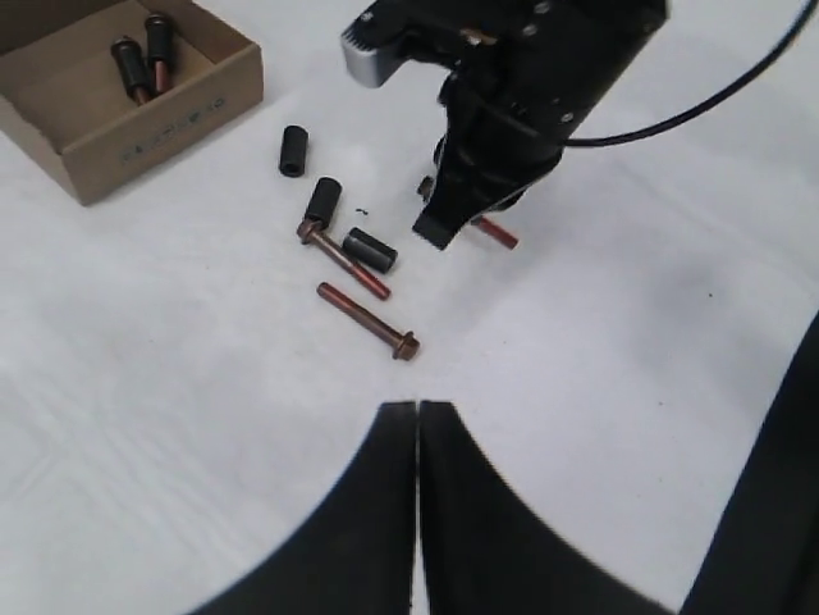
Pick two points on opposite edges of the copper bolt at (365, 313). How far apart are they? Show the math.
Physical size ≈ 7.0 cm
Opposite edges: (330, 284), (414, 355)
Size in the image = √((414 - 330)² + (355 - 284)²) = 110 px
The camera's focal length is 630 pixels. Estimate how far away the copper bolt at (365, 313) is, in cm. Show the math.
Depth = focal length · physical size / size in the image = 630 · 7.0 / 110 = 40.1 cm
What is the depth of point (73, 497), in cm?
31.8
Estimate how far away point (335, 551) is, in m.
0.070
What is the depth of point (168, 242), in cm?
39.7
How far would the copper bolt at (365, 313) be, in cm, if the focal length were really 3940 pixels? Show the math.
Depth = focal length · physical size / size in the image = 3940 · 7.0 / 110 = 250.7 cm
